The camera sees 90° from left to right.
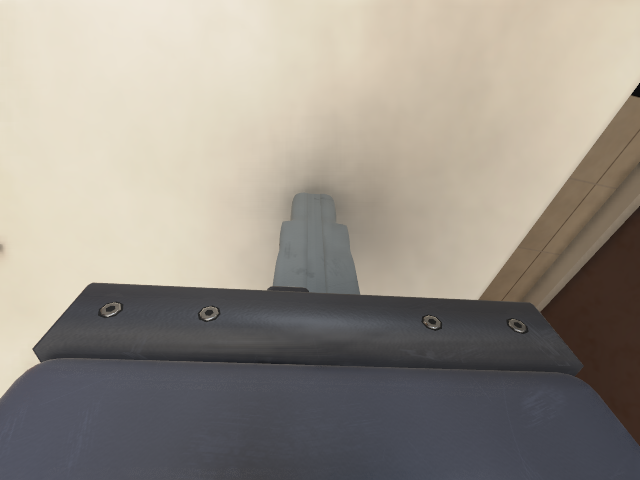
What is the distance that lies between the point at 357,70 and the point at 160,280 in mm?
169

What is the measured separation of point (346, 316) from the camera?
73 millimetres

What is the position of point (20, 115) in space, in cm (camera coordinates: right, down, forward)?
(-13.5, -5.6, 14.3)

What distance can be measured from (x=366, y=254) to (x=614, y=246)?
4.798 feet

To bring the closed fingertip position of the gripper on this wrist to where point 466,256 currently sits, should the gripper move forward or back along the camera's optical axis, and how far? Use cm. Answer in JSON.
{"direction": "forward", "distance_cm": 3.8}

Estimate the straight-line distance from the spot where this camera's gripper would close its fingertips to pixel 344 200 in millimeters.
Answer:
22

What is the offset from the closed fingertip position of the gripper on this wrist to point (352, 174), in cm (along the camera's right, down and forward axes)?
(2.1, -1.9, 0.2)

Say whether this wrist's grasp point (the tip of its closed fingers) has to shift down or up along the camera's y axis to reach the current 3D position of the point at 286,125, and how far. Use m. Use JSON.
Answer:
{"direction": "up", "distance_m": 0.039}

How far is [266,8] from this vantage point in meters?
0.123

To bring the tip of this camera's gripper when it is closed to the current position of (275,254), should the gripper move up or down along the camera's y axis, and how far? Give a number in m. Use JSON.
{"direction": "down", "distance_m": 0.024}

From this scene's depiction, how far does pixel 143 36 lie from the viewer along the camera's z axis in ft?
0.416

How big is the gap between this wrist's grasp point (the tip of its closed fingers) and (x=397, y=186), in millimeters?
48

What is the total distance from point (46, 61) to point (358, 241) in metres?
0.166

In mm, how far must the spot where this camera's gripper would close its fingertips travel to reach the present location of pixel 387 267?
71

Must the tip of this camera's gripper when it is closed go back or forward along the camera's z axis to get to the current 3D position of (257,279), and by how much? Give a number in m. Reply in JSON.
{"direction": "forward", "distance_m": 0.043}

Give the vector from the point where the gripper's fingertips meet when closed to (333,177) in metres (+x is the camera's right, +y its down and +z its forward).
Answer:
(0.011, -0.018, 0.003)

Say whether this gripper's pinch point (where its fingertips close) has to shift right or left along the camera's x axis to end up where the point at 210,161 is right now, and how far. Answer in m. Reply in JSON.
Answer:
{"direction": "left", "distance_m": 0.051}

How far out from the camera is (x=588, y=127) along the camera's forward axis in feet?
0.508

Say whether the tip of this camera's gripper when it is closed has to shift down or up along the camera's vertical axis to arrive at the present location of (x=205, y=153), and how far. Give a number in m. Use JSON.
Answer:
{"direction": "up", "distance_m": 0.027}

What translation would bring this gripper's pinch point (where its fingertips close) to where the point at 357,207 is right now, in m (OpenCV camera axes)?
(0.025, -0.003, 0.014)
